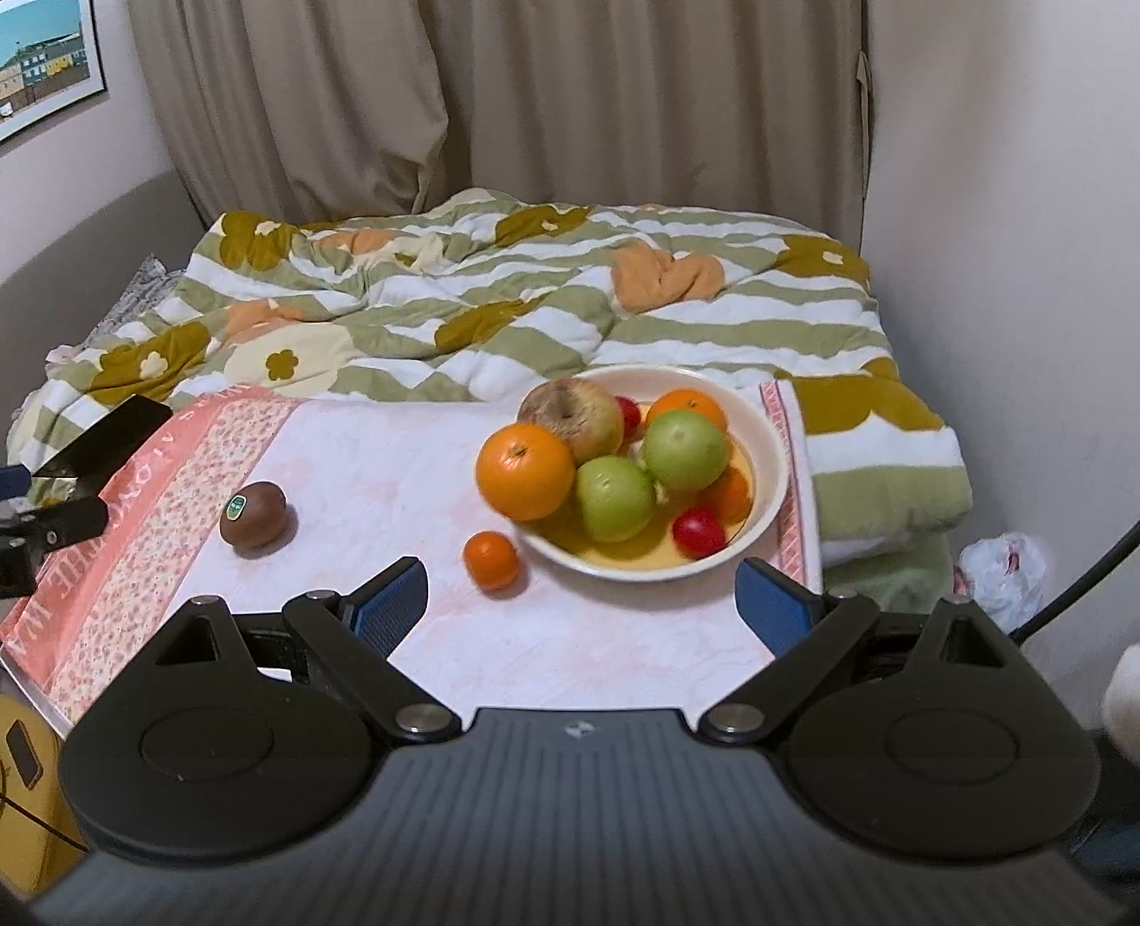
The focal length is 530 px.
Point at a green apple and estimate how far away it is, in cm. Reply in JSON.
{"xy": [615, 493], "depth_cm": 31.6}
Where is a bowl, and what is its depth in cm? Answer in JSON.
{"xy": [643, 384], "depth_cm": 43.0}
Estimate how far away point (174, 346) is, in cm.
93.4
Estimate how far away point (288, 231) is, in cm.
108.6
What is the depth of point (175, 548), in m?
0.37
